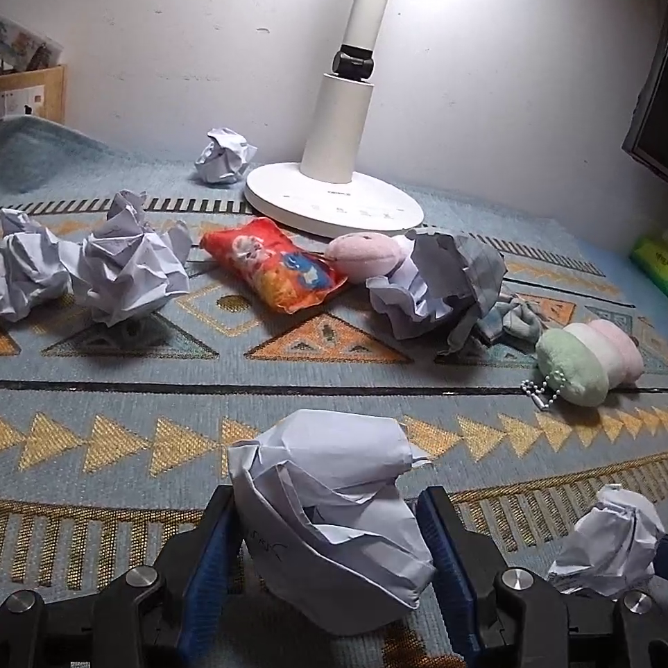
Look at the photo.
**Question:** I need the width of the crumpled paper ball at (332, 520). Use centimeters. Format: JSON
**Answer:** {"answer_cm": 4.1}

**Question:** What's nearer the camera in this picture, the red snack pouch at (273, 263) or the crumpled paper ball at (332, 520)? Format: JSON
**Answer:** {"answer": "crumpled paper ball"}

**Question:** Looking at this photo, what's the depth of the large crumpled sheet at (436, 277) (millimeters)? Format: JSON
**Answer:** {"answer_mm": 190}

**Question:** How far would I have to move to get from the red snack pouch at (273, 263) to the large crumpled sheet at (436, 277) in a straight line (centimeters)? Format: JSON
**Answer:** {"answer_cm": 8.1}

